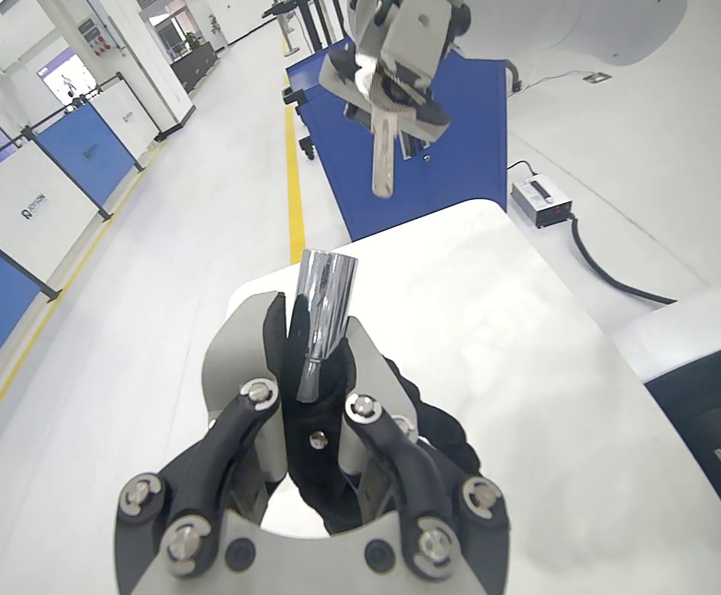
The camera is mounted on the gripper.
At what distance from the camera does point (172, 325) appear? Answer: 176.5 cm
How far does point (91, 129) lie from the point of view of this shot? Answer: 375.1 cm
Please give distance of the chrome cylinder near (326, 303) from point (165, 199). Answer: 394.2 cm
Quick one: the chrome cylinder near (326, 303) or point (405, 274), which is farther out from the camera? Answer: point (405, 274)
